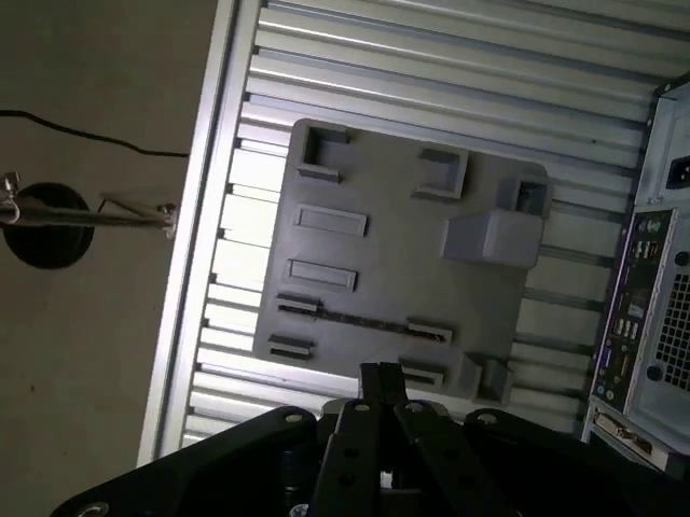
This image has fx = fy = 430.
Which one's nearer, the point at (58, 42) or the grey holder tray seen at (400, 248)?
the grey holder tray seen at (400, 248)
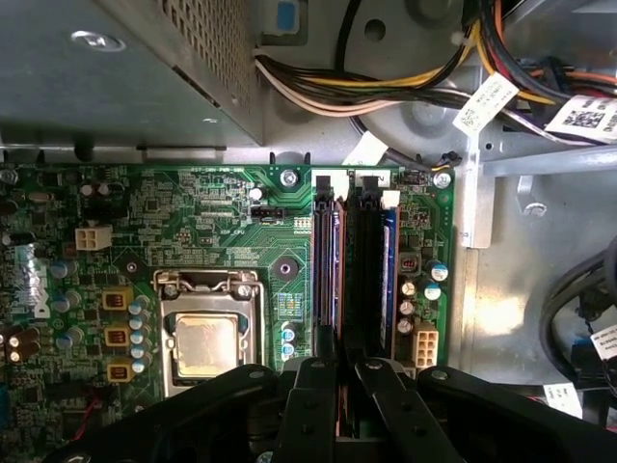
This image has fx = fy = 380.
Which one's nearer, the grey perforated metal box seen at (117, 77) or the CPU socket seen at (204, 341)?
the grey perforated metal box
